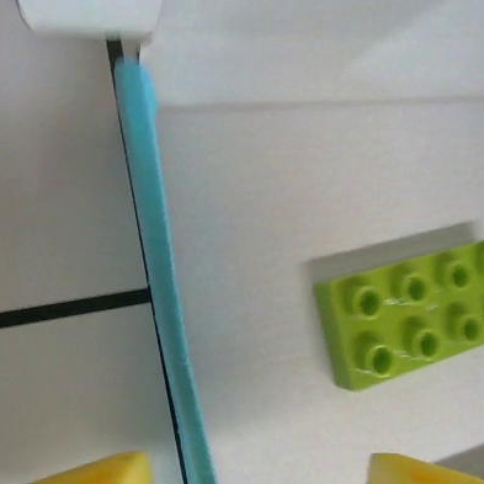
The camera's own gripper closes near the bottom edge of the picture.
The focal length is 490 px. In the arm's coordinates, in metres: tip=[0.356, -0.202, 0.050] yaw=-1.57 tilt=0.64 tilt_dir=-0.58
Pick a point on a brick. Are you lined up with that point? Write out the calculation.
Brick: pixel (426, 309)
Spot straight below the gripper: (210, 441)
Gap right in the image ≈ 0.066 m
Gap up in the image ≈ 0.034 m
Image right, in the arm's axes = (cos(yaw), sin(yaw)) = (cos(-1.57), sin(-1.57)) = (0.001, -1.000)
Image up, in the arm's axes = (-sin(yaw), cos(yaw)) = (1.000, 0.001)
Move = gap right · image right + gap up · image up = 0.066 · (0.001, -1.000) + 0.034 · (1.000, 0.001) = (0.034, -0.066) m
Goal = tip + move = (0.356, -0.202) + (0.034, -0.066) = (0.390, -0.268) m
Distance to move = √(0.034² + (-0.066)²) = 0.074 m
Lined up (within 0.02 m)? 0.074 ≥ 0.02, so no
